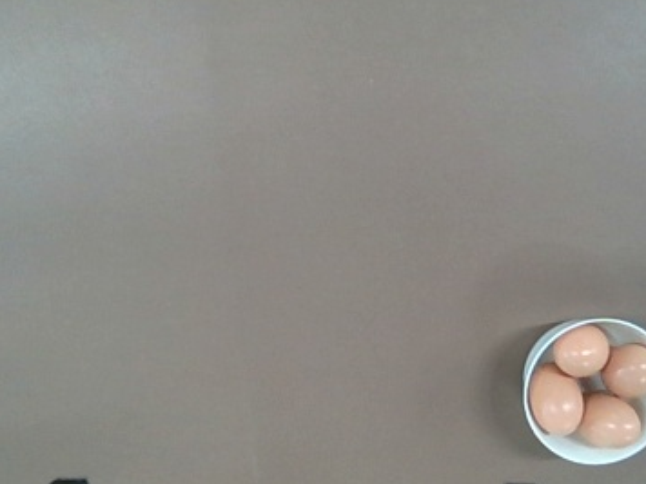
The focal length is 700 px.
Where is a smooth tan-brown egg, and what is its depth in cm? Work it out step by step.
Position in the image: (608, 423)
Opposite edges: (582, 414), (639, 432)
Span in pixels = √((639 - 582)² + (432 - 414)²) = 60 px
Real span ≈ 4.4 cm
Distance from the camera = focal length × real span / span in pixels = 700 × 4.4 / 60 = 51.3 cm
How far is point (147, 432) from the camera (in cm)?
58.8
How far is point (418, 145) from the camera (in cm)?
55.7
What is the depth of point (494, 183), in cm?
56.3
